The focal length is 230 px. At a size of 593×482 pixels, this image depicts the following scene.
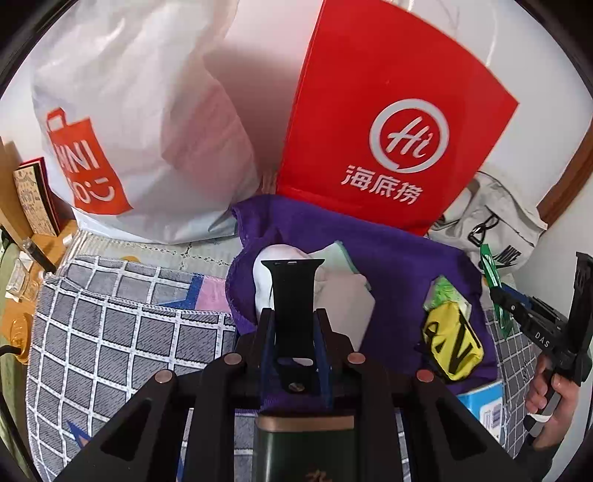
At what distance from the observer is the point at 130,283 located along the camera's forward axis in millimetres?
192

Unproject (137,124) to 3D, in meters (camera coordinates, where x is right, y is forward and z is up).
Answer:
(-0.087, 0.089, 0.075)

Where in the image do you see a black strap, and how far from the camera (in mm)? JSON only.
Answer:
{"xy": [292, 296], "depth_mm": 120}

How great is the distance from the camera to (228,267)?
0.768ft

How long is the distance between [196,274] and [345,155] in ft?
0.628

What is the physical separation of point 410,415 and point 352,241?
0.767 feet

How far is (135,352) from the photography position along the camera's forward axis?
0.162 metres

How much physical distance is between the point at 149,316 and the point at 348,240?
0.783 feet

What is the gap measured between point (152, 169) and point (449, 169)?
0.917 ft

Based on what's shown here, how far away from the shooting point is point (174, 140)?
0.366ft

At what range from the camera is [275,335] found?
0.118 metres

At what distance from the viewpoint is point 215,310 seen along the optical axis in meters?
0.206

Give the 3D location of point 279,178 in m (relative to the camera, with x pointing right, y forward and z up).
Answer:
(-0.014, 0.241, 0.088)

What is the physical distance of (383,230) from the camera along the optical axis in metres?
0.272

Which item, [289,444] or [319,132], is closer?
[289,444]

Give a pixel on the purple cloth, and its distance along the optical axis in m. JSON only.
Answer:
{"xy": [389, 252], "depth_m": 0.286}

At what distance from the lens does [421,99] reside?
0.139 m

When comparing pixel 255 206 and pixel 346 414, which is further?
pixel 255 206

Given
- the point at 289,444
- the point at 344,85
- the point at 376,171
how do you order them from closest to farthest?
the point at 289,444 → the point at 344,85 → the point at 376,171
